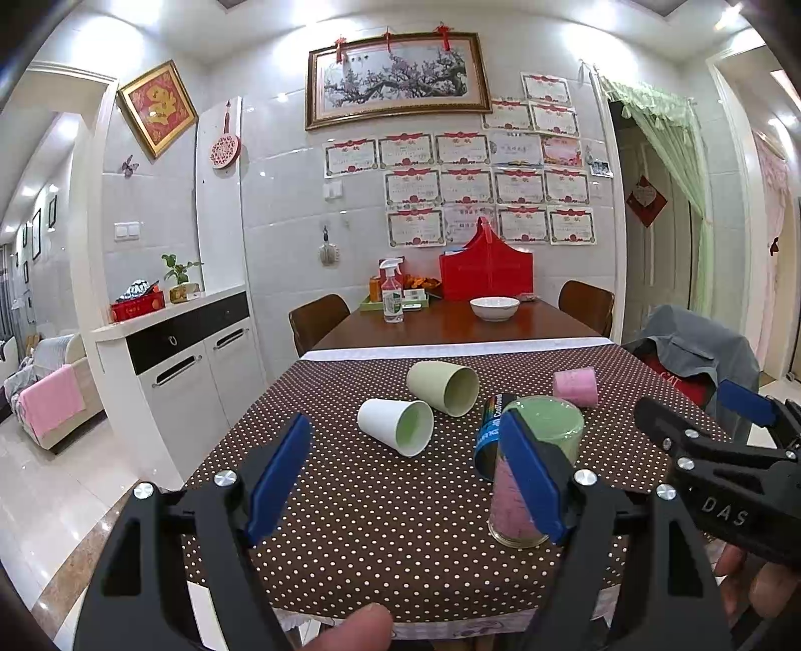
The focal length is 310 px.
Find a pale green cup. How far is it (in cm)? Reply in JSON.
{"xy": [432, 380], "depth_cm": 46.2}
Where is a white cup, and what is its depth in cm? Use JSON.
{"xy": [388, 419], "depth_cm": 37.4}
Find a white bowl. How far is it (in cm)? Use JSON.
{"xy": [493, 308], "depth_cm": 93.7}
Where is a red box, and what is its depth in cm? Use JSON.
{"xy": [140, 306], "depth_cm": 90.6}
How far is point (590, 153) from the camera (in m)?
1.224
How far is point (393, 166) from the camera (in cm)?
137.0
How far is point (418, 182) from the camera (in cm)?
138.5
